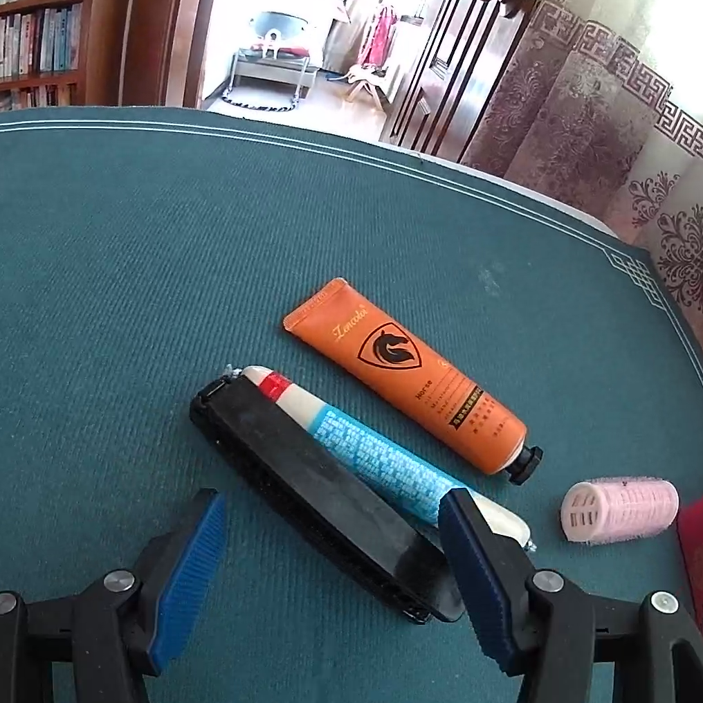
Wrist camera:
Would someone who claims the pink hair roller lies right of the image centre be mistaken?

no

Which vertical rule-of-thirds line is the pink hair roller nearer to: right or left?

right

